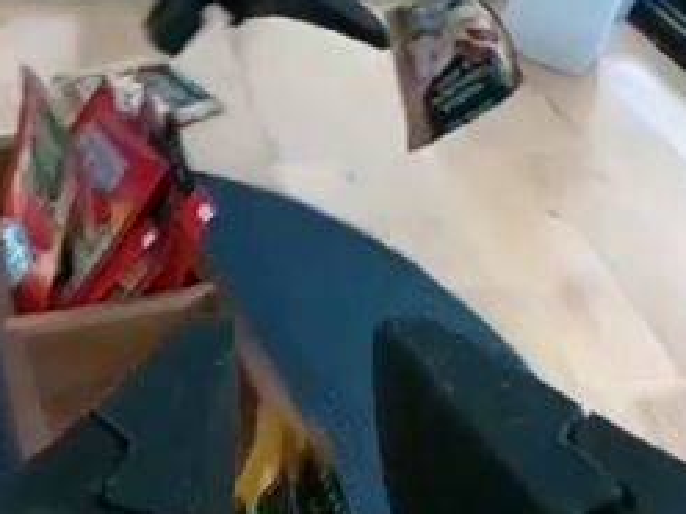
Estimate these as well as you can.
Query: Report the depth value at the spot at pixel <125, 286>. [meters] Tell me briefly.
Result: Around 0.291 m.
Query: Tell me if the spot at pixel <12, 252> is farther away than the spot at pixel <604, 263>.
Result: No.
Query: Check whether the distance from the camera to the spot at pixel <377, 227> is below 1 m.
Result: Yes.
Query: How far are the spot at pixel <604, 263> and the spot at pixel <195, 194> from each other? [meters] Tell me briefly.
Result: ~0.225 m
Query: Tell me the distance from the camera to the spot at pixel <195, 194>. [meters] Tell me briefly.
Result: About 0.286 m from the camera.
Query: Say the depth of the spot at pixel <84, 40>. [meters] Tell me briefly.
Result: 0.518 m, roughly.
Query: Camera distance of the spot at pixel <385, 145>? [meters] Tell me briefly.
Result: 0.482 m.
